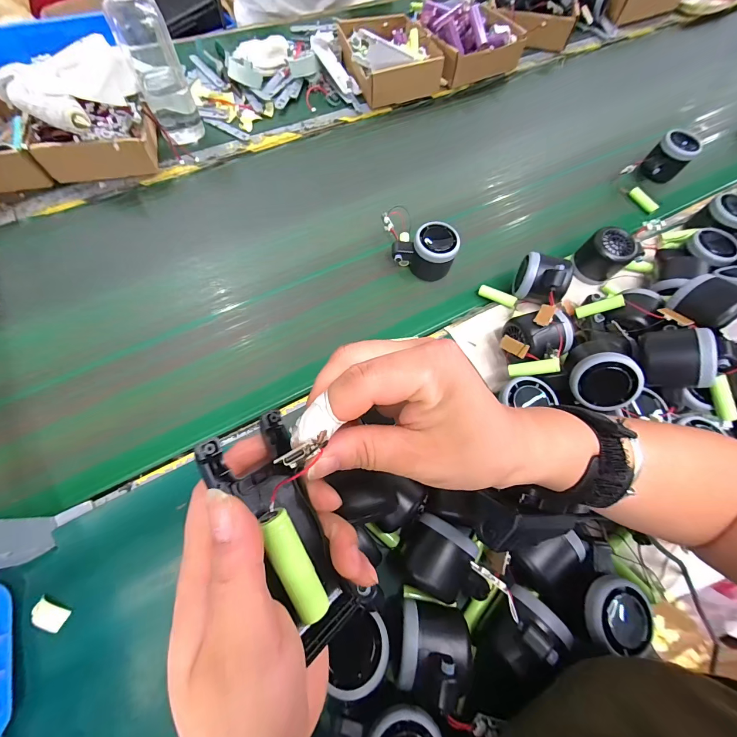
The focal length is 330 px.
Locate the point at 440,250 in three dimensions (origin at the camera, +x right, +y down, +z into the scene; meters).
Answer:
(0.093, -0.152, 0.429)

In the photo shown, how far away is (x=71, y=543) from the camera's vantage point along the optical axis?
311 millimetres

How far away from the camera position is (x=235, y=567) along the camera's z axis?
115 millimetres

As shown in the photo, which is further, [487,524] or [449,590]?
[449,590]

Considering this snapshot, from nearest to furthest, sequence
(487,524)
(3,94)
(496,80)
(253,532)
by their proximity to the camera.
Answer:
(253,532)
(487,524)
(3,94)
(496,80)

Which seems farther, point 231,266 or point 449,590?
point 231,266

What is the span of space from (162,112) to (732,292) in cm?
74.2

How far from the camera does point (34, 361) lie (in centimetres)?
38.7

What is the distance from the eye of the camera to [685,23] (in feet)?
2.429

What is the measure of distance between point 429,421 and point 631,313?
1.253 ft

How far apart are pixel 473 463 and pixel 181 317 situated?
0.411 metres

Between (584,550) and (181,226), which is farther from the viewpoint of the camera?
(181,226)

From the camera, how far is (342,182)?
51.9 centimetres

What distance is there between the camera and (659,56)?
2.468 feet

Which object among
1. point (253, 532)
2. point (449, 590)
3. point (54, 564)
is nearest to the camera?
point (253, 532)

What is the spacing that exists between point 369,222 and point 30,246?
45.1 cm

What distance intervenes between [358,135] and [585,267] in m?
0.414

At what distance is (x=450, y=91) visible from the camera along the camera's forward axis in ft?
1.993

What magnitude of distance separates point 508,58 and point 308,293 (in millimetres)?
595

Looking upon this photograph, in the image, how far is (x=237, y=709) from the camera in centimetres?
10.4

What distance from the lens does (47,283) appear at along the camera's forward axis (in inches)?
16.54

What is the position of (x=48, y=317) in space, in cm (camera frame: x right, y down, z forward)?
(-39.1, -6.3, 40.7)

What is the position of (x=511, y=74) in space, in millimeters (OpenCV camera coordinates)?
(279, -575, 651)
